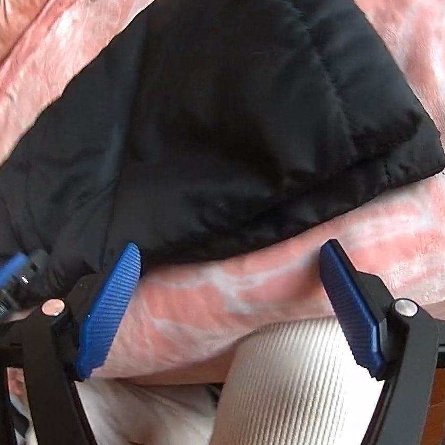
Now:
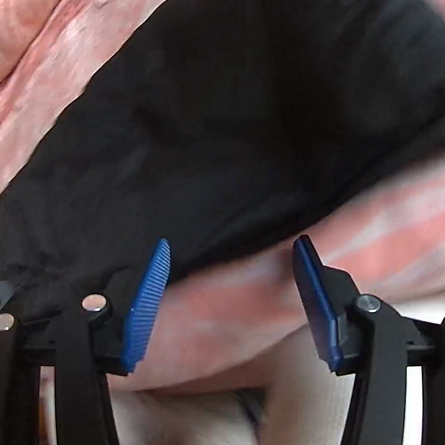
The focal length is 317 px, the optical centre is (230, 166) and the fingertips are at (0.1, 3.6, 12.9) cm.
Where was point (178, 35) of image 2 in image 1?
[156, 40]
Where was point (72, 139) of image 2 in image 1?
[54, 134]
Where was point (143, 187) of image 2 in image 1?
[117, 187]
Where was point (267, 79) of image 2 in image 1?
[228, 93]
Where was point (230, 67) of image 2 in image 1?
[198, 78]
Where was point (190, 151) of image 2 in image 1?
[157, 157]
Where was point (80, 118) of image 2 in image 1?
[62, 113]
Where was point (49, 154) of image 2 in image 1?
[30, 149]
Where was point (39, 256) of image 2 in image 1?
[22, 246]
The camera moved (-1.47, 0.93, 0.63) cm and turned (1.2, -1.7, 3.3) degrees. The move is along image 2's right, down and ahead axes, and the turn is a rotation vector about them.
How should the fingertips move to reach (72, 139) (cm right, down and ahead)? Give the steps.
In image 1: (54, 134)
Lens distortion: large, but it mostly cancels out here
Corrected for the turn = (54, 134) rotated by (-1.2, 1.7, -3.3) degrees = (65, 151)
Disparity in y = 151 − 139 = 12 px
Pixels from centre = 151 − 166 = -15 px
Depth = (focal length × move down − pixels from centre × move ahead) / disparity = (317 × 0.93 − (-15) × 0.63) / 12 = (294.81 − (-9.45)) / 12 = 304.26 / 12 = 25.4 cm
Right of the camera ≈ -14.0 cm
Down from the camera ≈ -2.4 cm
Offset = (right, down, depth) − fingertips = (-14.0, -2.4, 25.4) − (0.1, 3.6, 12.9) = (-14.1, -6.0, 12.5) cm
Between the fingers? no
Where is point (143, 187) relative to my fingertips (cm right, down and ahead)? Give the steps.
In image 1: (117, 187)
Lens distortion: too large to triangulate
Depth ≈ 18.7 cm
Right of the camera ≈ -5.3 cm
Down from the camera ≈ 1.3 cm
Offset = (right, down, depth) − fingertips = (-5.3, 1.3, 18.7) − (0.1, 3.6, 12.9) = (-5.4, -2.3, 5.8) cm
Between the fingers? no
